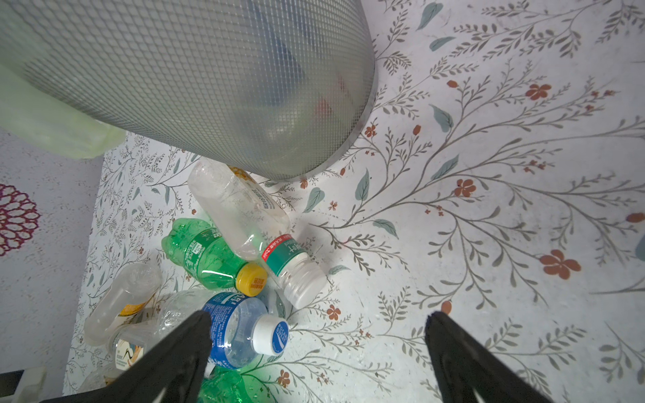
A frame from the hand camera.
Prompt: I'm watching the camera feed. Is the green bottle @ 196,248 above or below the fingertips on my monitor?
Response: above

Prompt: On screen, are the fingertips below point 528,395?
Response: no

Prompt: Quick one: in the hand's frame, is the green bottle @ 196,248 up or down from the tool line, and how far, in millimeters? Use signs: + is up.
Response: -80

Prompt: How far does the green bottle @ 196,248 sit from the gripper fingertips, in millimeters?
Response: 219

